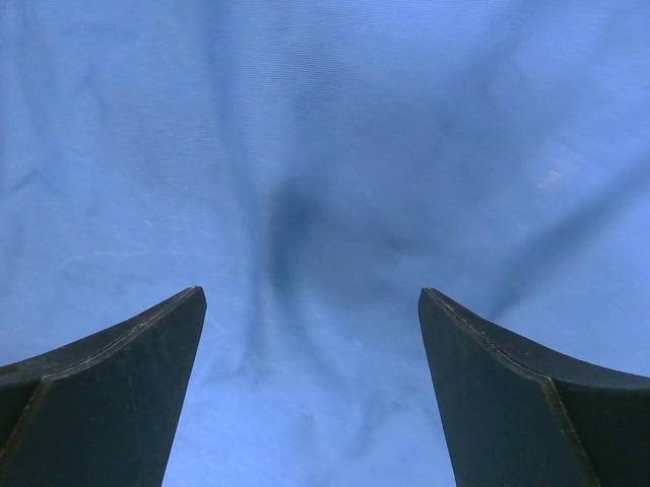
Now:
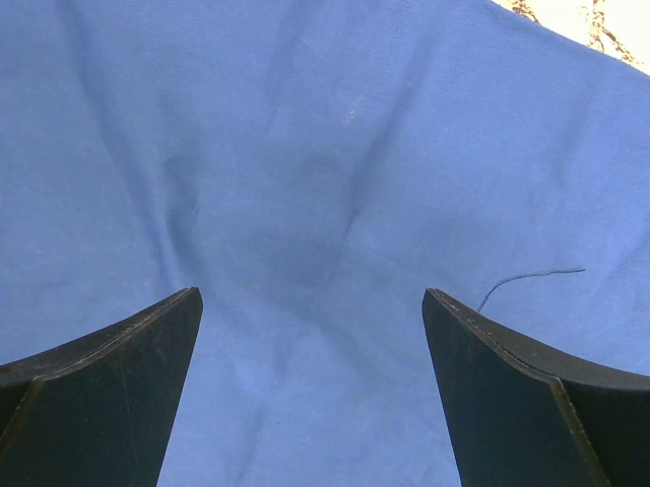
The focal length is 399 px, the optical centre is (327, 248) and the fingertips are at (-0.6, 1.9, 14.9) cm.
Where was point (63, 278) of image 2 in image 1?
[149, 274]
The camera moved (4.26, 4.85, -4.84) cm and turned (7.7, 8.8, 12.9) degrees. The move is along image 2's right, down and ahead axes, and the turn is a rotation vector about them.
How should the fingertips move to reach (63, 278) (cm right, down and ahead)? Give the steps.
In image 1: (149, 274)
Lens distortion: small
Corrected for the turn = (149, 274) rotated by (-7.7, -8.8, -12.9) degrees = (82, 384)
Shift in y = 384 − 278 = 106 px
Pixels from centre = 384 − 248 = 136 px
Depth = (focal length × move down − pixels from centre × move ahead) / shift = (399 × 4.85 − 136 × (-4.84)) / 106 = (1935.15 − (-658.24)) / 106 = 2593.39 / 106 = 24.5 cm
Right of the camera ≈ -16.4 cm
Down from the camera ≈ 1.9 cm
From the fingertips = (right, down, depth) − fingertips = (-16.4, 1.9, 24.5) − (-0.6, 1.9, 14.9) = (-15.8, 0.0, 9.6) cm
Would closing now pinch that exact spot? no
